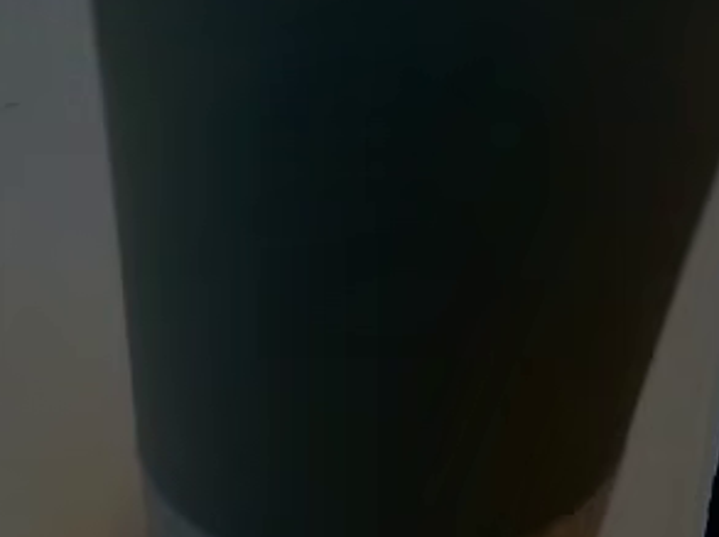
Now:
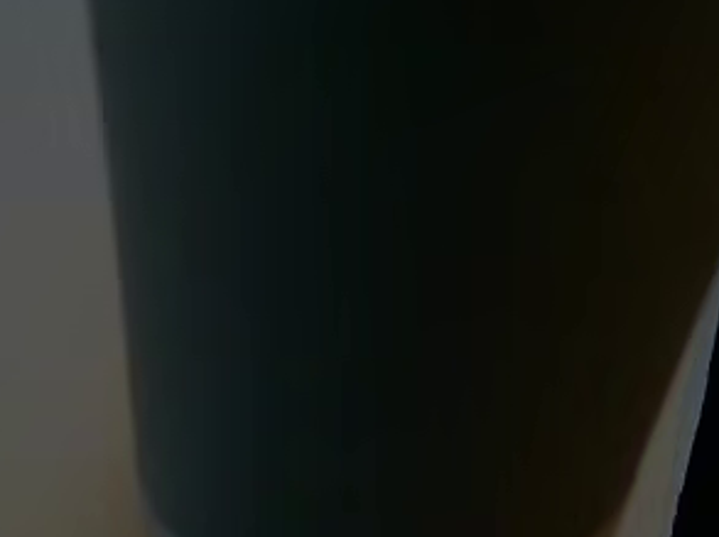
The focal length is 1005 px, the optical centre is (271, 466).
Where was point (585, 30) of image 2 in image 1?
on the gripper
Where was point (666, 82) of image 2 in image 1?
on the gripper
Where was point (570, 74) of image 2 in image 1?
on the gripper
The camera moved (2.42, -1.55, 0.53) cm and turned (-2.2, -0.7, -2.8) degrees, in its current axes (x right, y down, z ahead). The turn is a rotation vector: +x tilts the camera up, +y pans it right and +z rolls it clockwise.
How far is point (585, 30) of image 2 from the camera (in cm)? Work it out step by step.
Match in image 1: it moves with the camera, so can't triangulate
Depth ≈ 3.8 cm
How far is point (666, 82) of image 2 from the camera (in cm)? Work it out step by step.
Match in image 1: it moves with the camera, so can't triangulate
Depth ≈ 3.7 cm
